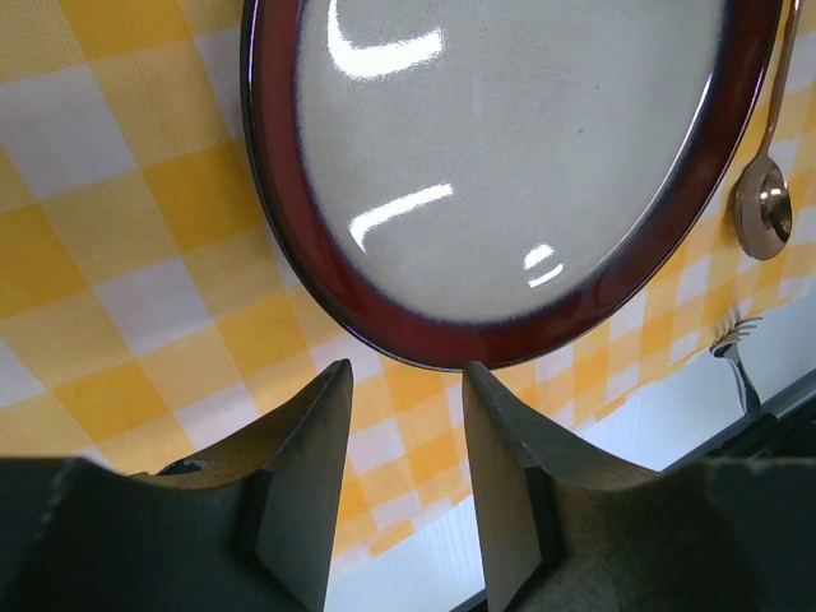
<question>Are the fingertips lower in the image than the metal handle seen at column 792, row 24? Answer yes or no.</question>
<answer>Yes.</answer>
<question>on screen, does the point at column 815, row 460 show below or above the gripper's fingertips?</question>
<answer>In the picture, the point at column 815, row 460 is below the gripper's fingertips.</answer>
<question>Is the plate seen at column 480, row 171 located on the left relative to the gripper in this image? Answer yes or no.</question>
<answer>No</answer>
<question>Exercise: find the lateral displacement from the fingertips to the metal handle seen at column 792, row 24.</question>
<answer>168mm to the right, roughly.</answer>
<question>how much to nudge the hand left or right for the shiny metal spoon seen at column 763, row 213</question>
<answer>About 186mm to the right.</answer>
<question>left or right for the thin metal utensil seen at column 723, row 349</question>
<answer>Right, I think.</answer>
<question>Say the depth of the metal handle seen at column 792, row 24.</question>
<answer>Somewhere near 218mm.</answer>
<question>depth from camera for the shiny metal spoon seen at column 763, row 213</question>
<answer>It's roughly 260mm from the lens.</answer>
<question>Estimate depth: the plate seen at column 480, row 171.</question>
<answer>It's about 172mm away.</answer>
